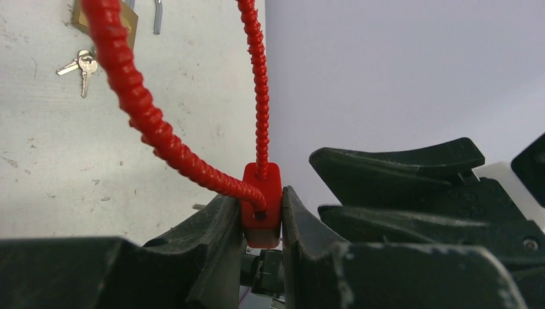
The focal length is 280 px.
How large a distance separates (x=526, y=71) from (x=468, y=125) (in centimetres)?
15.8

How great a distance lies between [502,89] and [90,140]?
0.81 metres

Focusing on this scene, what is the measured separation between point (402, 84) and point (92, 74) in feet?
2.17

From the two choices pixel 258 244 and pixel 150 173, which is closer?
pixel 258 244

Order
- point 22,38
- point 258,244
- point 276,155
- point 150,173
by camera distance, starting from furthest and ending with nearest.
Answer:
point 276,155
point 150,173
point 22,38
point 258,244

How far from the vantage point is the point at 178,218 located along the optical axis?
17.09 inches

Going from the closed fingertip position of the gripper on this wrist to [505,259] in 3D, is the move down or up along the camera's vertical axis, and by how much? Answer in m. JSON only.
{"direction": "down", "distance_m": 0.036}

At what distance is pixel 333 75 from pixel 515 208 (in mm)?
632

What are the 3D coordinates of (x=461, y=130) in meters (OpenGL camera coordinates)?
(0.460, 0.067, -0.666)

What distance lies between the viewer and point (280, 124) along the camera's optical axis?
81.2 cm

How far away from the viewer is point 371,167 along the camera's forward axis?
6.92 inches

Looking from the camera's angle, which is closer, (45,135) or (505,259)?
(505,259)

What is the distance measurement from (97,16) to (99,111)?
305 mm

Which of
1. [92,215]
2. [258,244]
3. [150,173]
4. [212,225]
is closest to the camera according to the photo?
[212,225]

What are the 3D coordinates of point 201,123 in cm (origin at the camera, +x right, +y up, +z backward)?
(-12.0, 6.0, -48.2)

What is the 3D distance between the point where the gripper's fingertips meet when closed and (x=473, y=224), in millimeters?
121

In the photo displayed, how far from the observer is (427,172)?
186 millimetres

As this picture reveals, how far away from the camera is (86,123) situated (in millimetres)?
291

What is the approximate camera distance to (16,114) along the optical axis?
234 mm

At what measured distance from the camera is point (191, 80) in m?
0.45

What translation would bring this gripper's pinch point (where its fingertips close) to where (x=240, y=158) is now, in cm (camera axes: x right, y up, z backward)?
(-6.3, 1.7, -47.6)

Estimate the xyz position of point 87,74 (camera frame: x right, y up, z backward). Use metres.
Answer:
(-0.192, 0.086, -0.287)

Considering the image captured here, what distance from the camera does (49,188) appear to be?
0.26 metres

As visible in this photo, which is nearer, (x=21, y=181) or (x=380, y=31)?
(x=21, y=181)

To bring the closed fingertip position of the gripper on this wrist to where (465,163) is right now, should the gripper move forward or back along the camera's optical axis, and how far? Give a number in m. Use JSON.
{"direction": "forward", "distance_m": 0.035}

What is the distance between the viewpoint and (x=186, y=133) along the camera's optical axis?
0.45m

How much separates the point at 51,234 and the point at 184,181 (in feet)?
0.66
